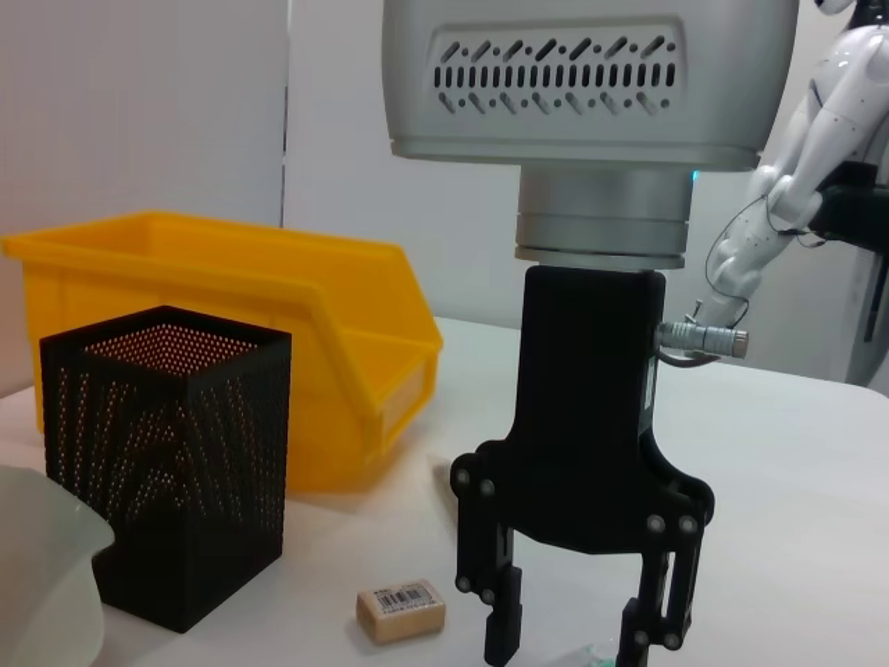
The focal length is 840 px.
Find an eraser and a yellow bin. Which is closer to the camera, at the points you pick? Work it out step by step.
Eraser: at (409, 610), depth ≈ 34.5 cm
Yellow bin: at (347, 298), depth ≈ 55.0 cm
Comparison: 34.5 < 55.0
Closer: eraser
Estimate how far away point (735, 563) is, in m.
0.431
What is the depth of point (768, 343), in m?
2.377
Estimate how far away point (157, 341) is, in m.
0.391
